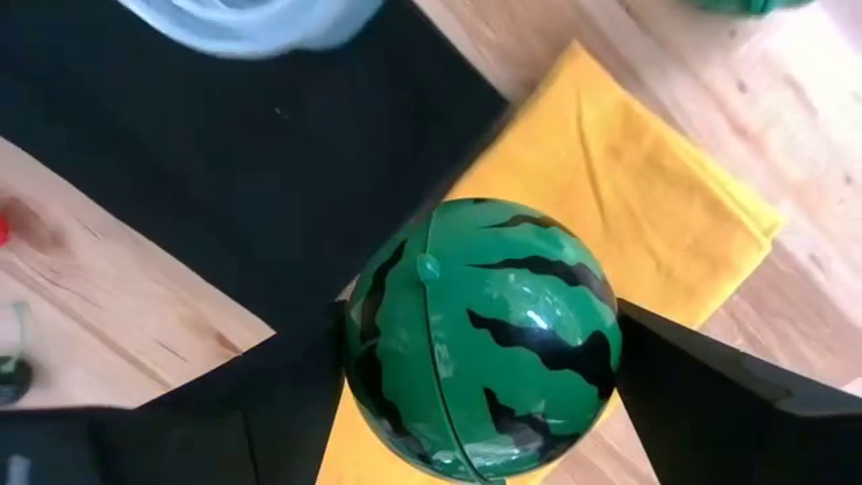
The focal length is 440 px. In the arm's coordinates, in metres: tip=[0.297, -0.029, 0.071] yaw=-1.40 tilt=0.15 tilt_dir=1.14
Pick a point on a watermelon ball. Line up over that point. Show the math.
Watermelon ball: at (482, 338)
Spot straight below the gripper: (482, 317)
Gap right in the picture ≈ 0.001 m
Gap up in the picture ≈ 0.011 m (measured parallel to the ground, though from here the point appears below the landing spot)
Picture right, in the arm's axes = (cos(yaw), sin(yaw)) = (cos(-1.40), sin(-1.40)) = (0.170, -0.985)
Picture up, in the arm's axes = (-sin(yaw), cos(yaw)) = (0.985, 0.170)
Move = gap right × picture right + gap up × picture up = 0.001 × (0.170, -0.985) + 0.011 × (0.985, 0.170) = (0.011, 0.001) m
New position = tip + move = (0.297, -0.029) + (0.011, 0.001) = (0.308, -0.028) m
Length of the move = √(0.011² + 0.001²) = 0.011 m
Lined up already (within 0.02 m)? 0.011 < 0.02, so yes
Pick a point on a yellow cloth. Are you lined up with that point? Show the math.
Yellow cloth: at (585, 160)
Spot straight below the gripper: (482, 317)
Gap right in the picture ≈ 0.035 m
Gap up in the picture ≈ 0.033 m
Picture right, in the arm's axes = (cos(yaw), sin(yaw)) = (cos(-1.40), sin(-1.40)) = (0.170, -0.985)
Picture up, in the arm's axes = (-sin(yaw), cos(yaw)) = (0.985, 0.170)
Move = gap right × picture right + gap up × picture up = 0.035 × (0.170, -0.985) + 0.033 × (0.985, 0.170) = (0.038, -0.029) m
New position = tip + move = (0.297, -0.029) + (0.038, -0.029) = (0.335, -0.058) m
Length of the move = √(0.038² + (-0.029)²) = 0.048 m
Lined up (within 0.02 m)? 0.048 ≥ 0.02, so no
